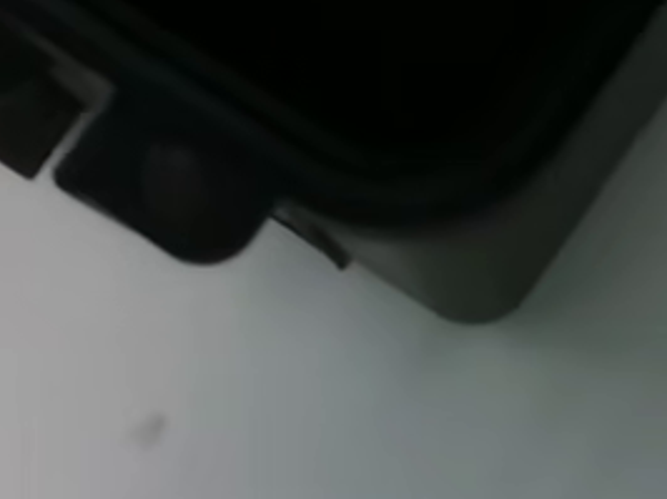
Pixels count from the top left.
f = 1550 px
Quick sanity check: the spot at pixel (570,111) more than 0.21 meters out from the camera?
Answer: no
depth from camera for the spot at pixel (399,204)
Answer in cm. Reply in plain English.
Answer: Seen from the camera, the spot at pixel (399,204) lies at a depth of 13.7 centimeters.
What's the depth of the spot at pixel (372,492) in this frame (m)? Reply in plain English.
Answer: The distance between the lens and the spot at pixel (372,492) is 0.229 meters.
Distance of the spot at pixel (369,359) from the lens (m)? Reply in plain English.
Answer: In this image, the depth of the spot at pixel (369,359) is roughly 0.234 meters.
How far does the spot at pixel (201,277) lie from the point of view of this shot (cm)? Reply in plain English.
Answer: The z-distance from the camera to the spot at pixel (201,277) is 24.3 centimeters.
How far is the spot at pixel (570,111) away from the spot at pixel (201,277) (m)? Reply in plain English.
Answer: The actual distance between the spot at pixel (570,111) and the spot at pixel (201,277) is close to 0.114 meters.
